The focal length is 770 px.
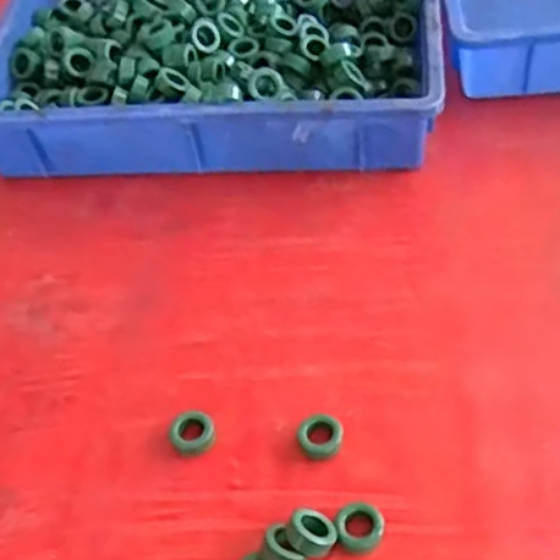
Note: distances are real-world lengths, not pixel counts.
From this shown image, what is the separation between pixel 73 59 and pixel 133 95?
0.085 metres

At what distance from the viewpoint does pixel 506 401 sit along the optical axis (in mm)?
529

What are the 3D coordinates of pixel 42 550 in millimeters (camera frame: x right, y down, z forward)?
(-155, 176, 496)

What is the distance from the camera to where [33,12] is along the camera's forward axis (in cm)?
86.3

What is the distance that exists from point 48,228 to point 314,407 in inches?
12.61

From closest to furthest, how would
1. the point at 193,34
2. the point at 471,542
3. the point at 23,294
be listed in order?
the point at 471,542, the point at 23,294, the point at 193,34

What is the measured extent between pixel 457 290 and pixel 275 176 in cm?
21.5

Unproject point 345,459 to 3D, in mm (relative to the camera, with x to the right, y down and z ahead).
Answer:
(45, 122, 517)

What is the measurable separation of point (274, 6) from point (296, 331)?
1.255 feet

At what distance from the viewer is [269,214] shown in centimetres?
69.6

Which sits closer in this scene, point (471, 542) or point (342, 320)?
point (471, 542)

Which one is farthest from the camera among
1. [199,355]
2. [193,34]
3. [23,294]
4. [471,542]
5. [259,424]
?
[193,34]

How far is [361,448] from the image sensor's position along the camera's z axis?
0.520 m

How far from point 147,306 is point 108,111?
7.21 inches

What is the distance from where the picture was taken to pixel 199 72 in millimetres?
738

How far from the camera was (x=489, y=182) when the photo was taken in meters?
0.685

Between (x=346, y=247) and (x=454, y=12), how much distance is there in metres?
0.263

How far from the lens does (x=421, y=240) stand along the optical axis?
2.122 feet

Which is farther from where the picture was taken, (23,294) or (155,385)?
(23,294)

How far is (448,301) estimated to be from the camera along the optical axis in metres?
0.595

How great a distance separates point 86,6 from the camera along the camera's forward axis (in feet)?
2.778

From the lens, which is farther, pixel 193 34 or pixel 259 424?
pixel 193 34

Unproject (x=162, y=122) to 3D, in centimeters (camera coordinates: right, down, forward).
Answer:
(-10.0, -13.3, 68.1)
